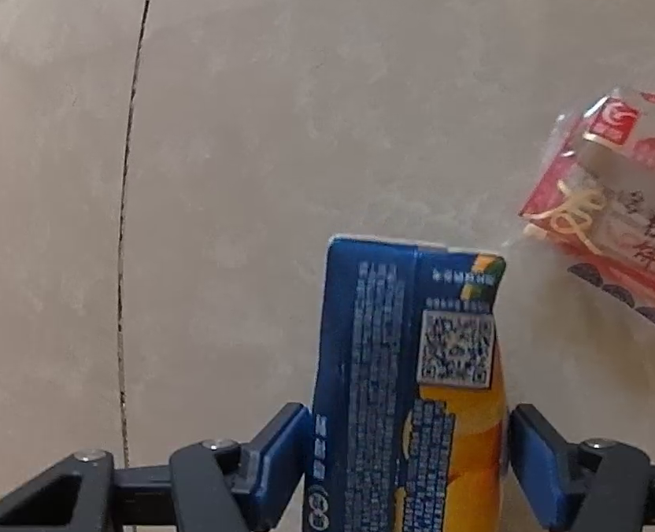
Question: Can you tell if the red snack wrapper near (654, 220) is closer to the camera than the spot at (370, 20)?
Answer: yep

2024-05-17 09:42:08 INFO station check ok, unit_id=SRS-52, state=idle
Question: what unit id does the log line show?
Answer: it's SRS-52

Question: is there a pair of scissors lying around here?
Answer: no, there aren't any scissors in view.

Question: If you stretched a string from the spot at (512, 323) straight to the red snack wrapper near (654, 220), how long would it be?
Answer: 56 mm

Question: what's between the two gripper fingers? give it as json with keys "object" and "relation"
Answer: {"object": "blue and orange carton", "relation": "between the gripper fingers"}

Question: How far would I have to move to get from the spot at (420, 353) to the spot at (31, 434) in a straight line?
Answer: 171 mm

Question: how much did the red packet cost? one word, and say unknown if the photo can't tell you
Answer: unknown

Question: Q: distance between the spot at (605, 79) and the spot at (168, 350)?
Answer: 187 mm

